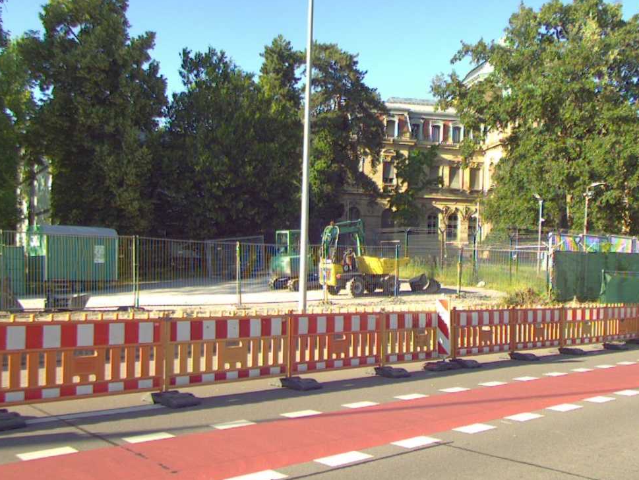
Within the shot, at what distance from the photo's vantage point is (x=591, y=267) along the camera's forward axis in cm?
2723

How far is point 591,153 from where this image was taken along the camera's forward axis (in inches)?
1908

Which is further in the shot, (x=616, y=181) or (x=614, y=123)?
(x=614, y=123)

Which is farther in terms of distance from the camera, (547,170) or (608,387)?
(547,170)

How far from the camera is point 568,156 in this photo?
46374 mm

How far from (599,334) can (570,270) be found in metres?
10.6

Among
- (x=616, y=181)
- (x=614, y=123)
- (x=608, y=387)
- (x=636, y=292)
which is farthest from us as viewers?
(x=614, y=123)

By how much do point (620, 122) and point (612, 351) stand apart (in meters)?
36.6

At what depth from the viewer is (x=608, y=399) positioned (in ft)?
28.3

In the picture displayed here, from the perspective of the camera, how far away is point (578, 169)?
45703 mm

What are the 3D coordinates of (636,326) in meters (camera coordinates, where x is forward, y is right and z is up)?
(18.20, 9.35, -2.33)

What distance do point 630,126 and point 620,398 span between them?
1704 inches

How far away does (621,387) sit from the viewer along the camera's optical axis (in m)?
9.69

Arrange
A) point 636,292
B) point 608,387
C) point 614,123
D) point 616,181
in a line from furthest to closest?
1. point 614,123
2. point 616,181
3. point 636,292
4. point 608,387

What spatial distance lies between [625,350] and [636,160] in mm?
33573

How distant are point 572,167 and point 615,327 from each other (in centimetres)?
2963

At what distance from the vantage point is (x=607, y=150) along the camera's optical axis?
44.1 meters

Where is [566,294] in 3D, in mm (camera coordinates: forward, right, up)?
(23144, 9394, -1881)

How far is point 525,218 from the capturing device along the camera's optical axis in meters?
58.1

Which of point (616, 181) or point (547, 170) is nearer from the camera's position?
point (616, 181)

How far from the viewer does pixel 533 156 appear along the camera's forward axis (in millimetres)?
49948

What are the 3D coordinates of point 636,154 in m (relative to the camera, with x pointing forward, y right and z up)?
(43.47, 21.98, 5.25)

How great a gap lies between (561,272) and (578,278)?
135 centimetres
